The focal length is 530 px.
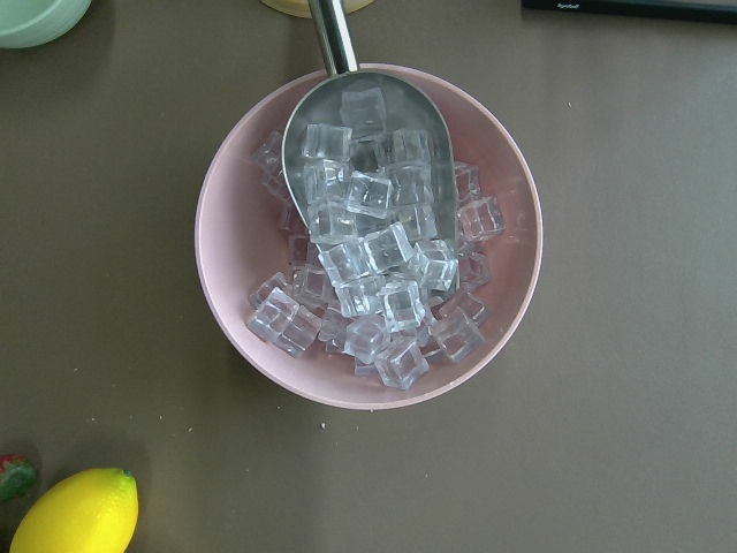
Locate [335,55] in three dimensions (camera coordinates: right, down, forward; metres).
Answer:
(-0.019, -0.119, 0.289)

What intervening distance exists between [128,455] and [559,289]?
343mm

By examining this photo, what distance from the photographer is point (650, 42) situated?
1.343 ft

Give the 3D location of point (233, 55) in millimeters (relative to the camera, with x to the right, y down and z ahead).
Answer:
(-106, -170, 412)

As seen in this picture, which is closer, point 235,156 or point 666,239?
point 235,156

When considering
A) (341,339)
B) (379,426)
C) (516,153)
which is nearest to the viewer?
(516,153)

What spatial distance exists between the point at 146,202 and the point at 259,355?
175 mm

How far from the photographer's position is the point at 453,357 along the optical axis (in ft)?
1.059

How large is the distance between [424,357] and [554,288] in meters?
0.133

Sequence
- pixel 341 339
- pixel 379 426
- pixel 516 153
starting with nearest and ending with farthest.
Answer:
pixel 516 153
pixel 341 339
pixel 379 426

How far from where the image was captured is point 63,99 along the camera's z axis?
0.411m

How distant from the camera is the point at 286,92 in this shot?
1.016ft

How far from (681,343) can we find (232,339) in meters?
0.323

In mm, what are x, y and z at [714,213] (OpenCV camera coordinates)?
(260, -46, 401)

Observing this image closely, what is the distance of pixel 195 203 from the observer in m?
0.405

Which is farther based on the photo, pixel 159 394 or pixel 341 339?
pixel 159 394

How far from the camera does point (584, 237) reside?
1.314 ft

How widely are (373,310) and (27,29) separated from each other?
0.302 m

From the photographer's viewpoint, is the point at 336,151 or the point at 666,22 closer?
the point at 336,151

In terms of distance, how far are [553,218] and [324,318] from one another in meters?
0.191

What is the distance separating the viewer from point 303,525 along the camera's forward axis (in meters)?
0.389

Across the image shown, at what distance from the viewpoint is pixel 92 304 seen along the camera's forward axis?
401mm

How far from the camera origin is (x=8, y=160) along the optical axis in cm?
40.9
